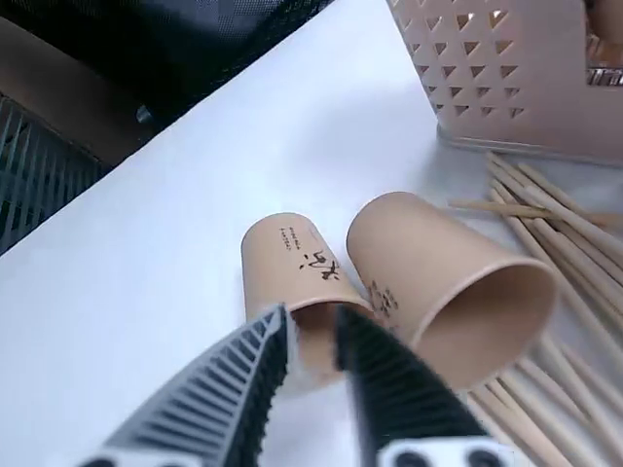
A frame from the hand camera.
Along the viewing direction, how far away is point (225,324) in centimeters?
30.8 cm.
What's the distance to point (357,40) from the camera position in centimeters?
38.9 cm.
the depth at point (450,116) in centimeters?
26.7 cm.
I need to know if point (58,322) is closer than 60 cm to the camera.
Yes.
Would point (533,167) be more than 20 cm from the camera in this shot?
Yes.
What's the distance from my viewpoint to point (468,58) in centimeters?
21.9 cm.
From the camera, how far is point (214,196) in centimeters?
38.6 cm.
